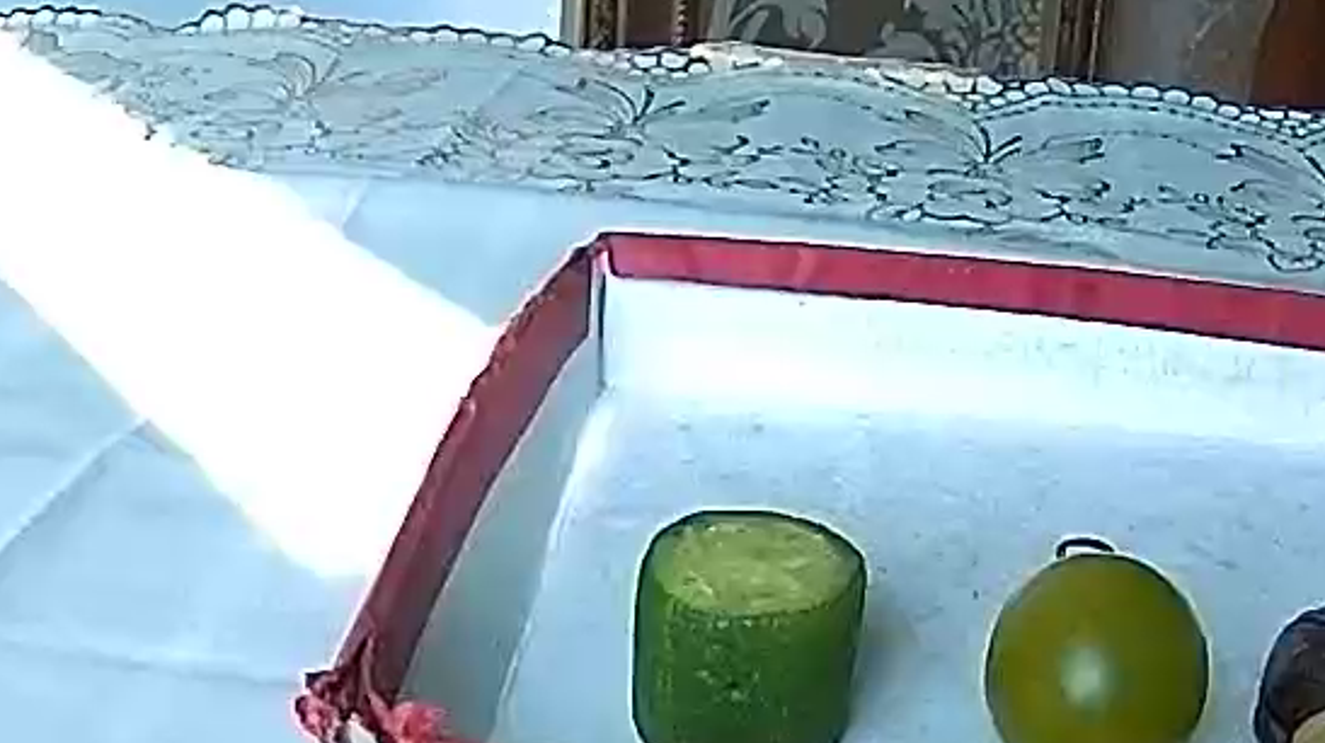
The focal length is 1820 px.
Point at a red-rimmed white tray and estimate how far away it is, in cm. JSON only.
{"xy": [1282, 446], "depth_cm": 38.7}
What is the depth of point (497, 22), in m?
0.92
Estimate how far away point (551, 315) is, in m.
0.34
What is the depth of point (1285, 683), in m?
0.26
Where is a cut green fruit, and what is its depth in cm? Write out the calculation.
Position in the image: (742, 620)
Opposite edges: (632, 629), (858, 652)
Span in the image = sqrt((858 - 632)^2 + (652 - 629)^2) = 227 px
Actual span: about 3.2 cm
Depth = focal length * actual span / span in the image = 1820 * 3.2 / 227 = 25.7 cm
